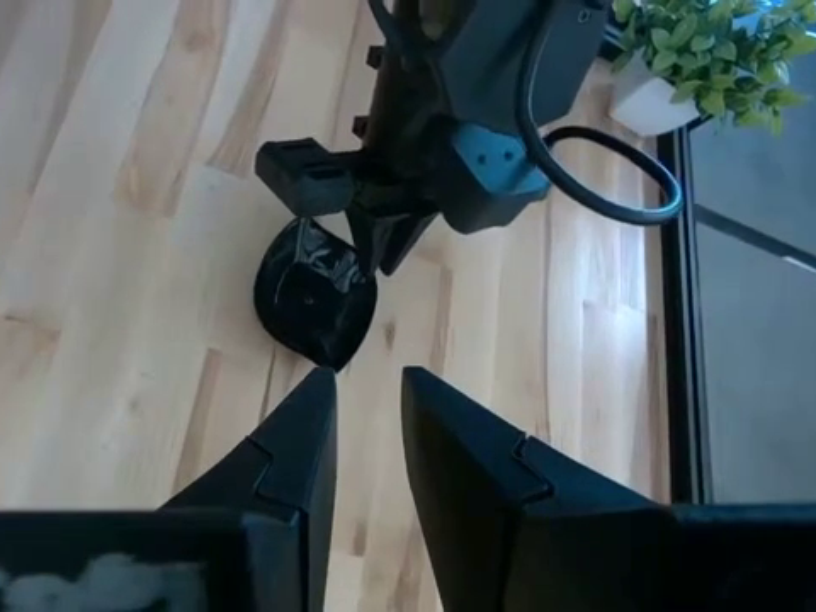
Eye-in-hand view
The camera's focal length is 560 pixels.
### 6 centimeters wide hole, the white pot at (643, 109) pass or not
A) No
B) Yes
A) No

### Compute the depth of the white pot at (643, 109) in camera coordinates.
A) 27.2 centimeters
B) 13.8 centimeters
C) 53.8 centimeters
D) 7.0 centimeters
C) 53.8 centimeters

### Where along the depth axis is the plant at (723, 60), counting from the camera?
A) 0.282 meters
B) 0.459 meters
B) 0.459 meters

